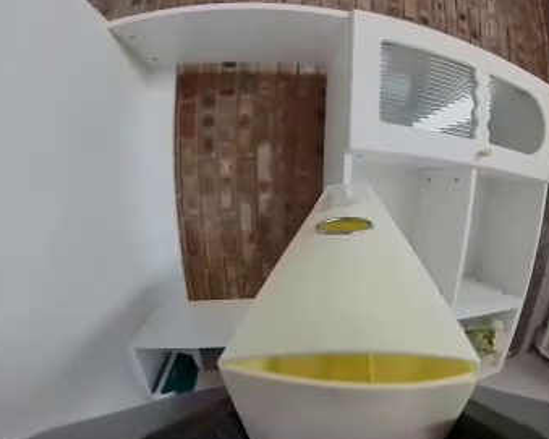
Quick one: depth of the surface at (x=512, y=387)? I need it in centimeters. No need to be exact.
Roughly 71 centimeters.

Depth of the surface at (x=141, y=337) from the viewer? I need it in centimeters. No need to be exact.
Somewhere near 58 centimeters.

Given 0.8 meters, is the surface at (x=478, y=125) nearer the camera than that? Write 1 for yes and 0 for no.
1

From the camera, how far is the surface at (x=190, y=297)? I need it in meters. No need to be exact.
0.87 meters or so.

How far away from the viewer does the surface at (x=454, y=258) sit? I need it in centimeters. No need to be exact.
The camera is 53 centimeters from the surface at (x=454, y=258).

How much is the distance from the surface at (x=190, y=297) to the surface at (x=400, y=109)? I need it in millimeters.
My estimate is 863 millimeters.

